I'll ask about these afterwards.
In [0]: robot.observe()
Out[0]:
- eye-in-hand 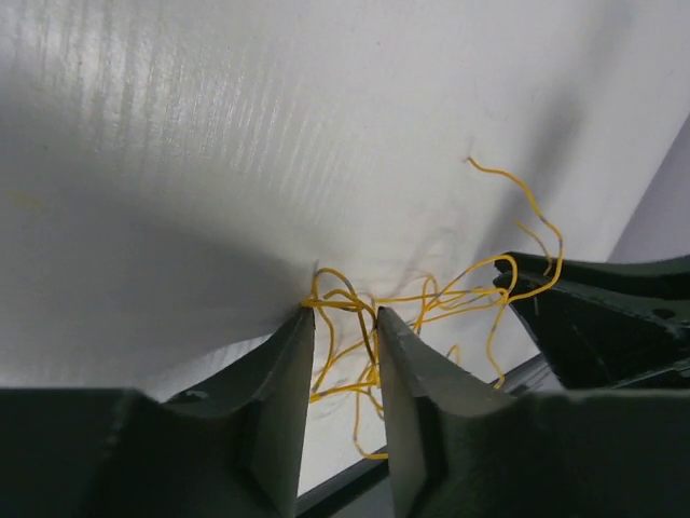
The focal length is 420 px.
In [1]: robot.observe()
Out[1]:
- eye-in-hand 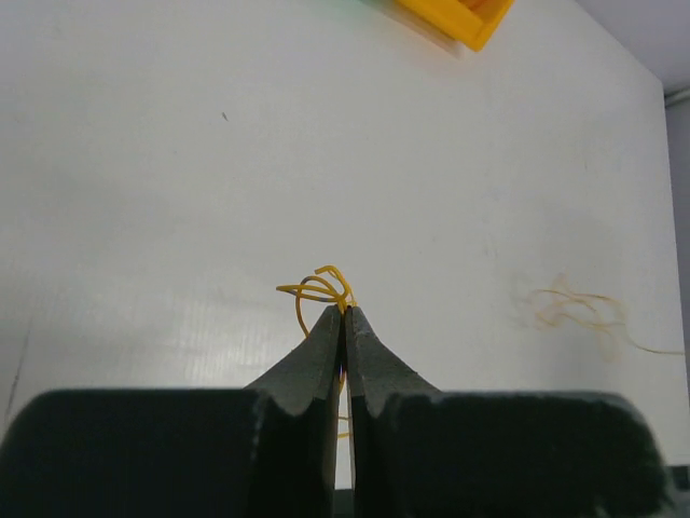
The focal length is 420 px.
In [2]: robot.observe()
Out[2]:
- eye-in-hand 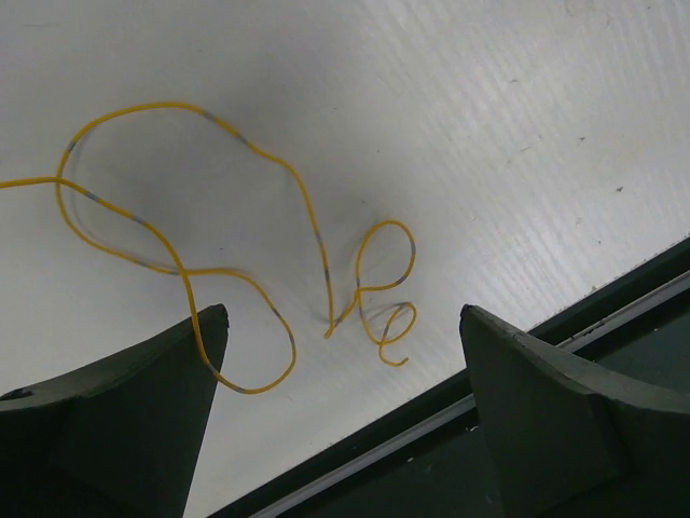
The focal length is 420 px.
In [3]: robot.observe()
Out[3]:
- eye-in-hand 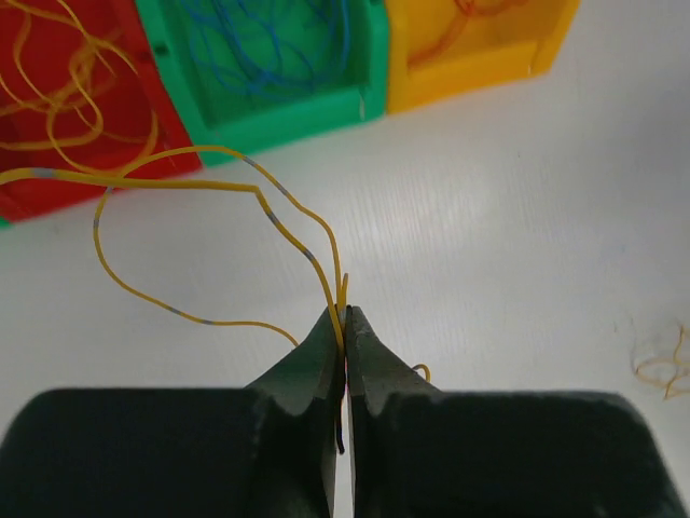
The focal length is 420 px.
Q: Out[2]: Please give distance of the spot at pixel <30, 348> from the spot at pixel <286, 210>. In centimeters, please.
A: 12.9
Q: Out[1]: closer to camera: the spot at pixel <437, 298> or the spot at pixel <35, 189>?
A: spot at pixel <35, 189>
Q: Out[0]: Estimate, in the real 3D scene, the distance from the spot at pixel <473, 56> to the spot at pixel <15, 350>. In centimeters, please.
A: 16.4
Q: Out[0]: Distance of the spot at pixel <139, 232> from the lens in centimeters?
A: 9.2
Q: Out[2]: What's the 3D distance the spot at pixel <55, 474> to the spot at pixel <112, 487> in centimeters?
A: 1.7
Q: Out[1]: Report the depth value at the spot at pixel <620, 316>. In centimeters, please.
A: 60.0
